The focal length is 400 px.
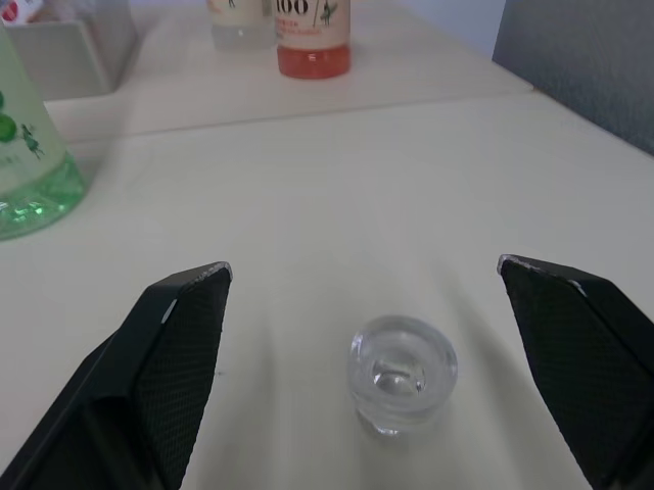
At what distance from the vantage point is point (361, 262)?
6.85 inches

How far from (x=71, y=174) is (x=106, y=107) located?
13.2cm

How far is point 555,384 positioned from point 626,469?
0.02 meters

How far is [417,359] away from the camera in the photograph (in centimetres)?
13.4

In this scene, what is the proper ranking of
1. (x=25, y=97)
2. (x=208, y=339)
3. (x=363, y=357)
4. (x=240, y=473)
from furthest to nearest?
(x=25, y=97) > (x=363, y=357) > (x=240, y=473) > (x=208, y=339)

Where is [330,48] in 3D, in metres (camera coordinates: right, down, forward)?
(0.002, -0.154, 0.321)

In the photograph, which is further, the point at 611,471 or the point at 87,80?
the point at 87,80

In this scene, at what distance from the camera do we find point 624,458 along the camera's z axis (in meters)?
0.06

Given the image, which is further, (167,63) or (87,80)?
(167,63)

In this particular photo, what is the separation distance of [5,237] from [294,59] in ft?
0.79

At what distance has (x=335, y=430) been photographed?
0.12 meters

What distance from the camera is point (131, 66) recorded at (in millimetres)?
370

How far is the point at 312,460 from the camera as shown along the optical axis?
0.11 m

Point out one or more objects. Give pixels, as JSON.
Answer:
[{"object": "clear ball stopper", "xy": [401, 377]}]

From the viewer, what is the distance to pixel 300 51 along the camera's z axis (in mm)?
323

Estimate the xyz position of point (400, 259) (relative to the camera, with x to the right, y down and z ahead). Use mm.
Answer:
(32, 9, 176)

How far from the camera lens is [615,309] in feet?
0.22

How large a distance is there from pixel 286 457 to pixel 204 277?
63 millimetres
